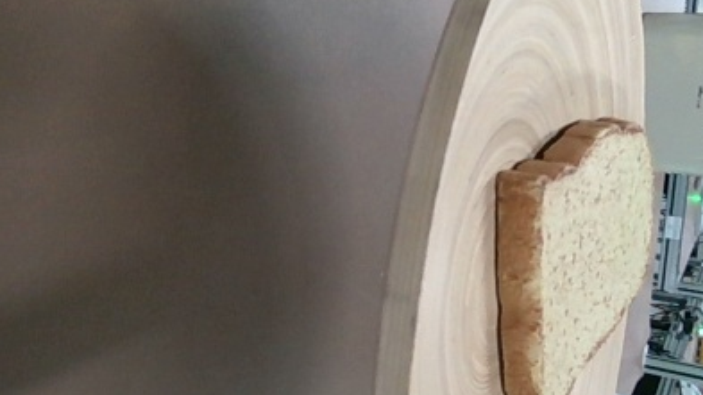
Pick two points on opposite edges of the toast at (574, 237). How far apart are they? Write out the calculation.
True size ≈ 10.5 cm
Opposite edges: (574, 122), (574, 385)
Size in pixels = 385 - 122 = 263 px
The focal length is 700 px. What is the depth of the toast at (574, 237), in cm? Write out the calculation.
Distance from the camera = focal length · true size / size in pixels = 700 · 10.5 / 263 = 27.9 cm
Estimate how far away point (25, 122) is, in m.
0.22
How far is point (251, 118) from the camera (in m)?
0.32
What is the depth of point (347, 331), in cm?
42.7
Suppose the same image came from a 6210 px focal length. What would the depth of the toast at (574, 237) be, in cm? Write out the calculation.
Distance from the camera = focal length · true size / size in pixels = 6210 · 10.5 / 263 = 247.9 cm
